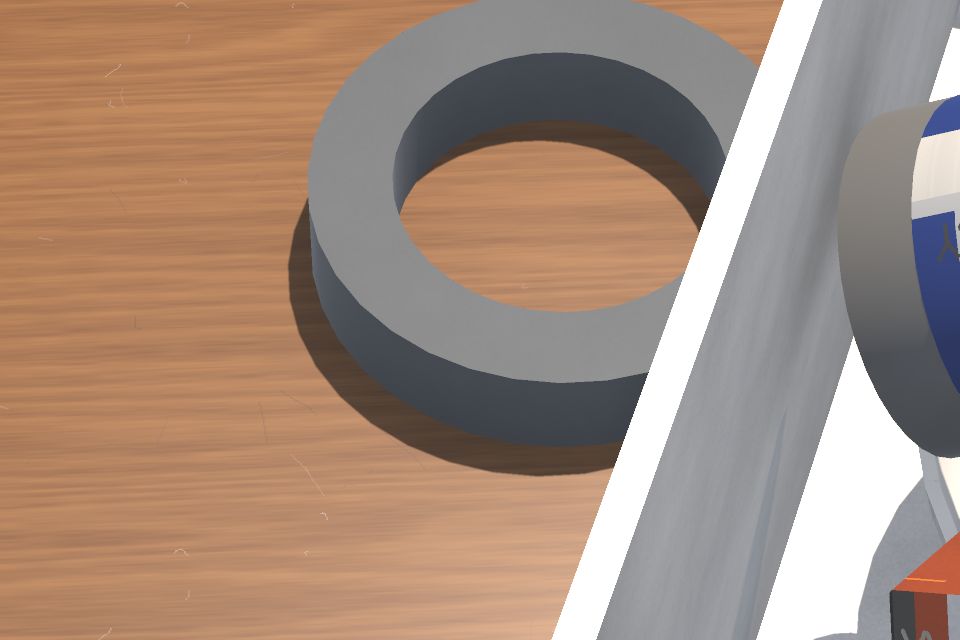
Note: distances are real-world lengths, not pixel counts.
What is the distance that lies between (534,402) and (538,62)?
94 mm

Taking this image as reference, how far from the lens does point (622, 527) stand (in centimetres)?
46.8

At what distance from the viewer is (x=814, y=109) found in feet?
1.827

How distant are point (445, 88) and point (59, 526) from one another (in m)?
0.137

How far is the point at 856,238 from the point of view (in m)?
0.600

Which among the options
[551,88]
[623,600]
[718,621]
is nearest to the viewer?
[623,600]

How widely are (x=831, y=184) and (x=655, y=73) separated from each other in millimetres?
166

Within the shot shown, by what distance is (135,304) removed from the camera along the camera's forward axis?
0.768m

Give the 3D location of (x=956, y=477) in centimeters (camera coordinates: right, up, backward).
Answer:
(9.8, -3.2, -69.4)

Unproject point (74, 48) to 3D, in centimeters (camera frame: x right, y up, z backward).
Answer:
(-9.8, 6.6, -81.5)

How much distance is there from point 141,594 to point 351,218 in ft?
0.321

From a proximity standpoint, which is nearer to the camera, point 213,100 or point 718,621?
point 718,621

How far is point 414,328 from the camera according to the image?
2.408ft

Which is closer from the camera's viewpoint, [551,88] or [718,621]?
[718,621]

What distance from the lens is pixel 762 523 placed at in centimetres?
65.6

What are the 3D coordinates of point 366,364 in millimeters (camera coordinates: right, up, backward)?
(-25, -10, -754)

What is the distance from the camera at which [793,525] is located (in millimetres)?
729

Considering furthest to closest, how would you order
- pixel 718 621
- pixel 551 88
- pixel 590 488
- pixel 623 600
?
1. pixel 551 88
2. pixel 590 488
3. pixel 718 621
4. pixel 623 600

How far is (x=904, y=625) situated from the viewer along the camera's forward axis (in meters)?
0.539

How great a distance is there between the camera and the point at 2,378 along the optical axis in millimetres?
755

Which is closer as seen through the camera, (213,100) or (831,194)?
(831,194)

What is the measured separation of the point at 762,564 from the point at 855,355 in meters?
0.092

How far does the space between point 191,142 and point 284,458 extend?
0.310 feet
